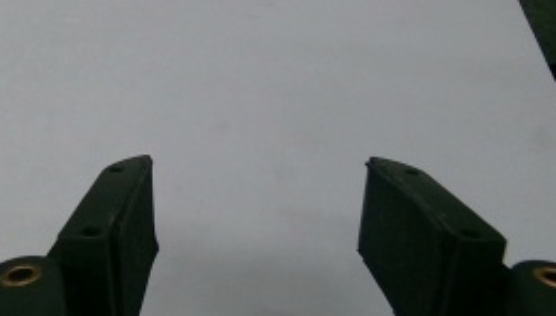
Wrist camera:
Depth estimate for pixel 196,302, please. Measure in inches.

Roughly 5.1 inches.

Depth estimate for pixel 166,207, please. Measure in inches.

Roughly 5.9 inches.

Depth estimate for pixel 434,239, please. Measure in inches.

Roughly 3.1 inches.

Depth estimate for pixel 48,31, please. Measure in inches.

Roughly 8.5 inches.

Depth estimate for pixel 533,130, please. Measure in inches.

Roughly 7.3 inches.

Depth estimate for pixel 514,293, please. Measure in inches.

Roughly 2.8 inches.

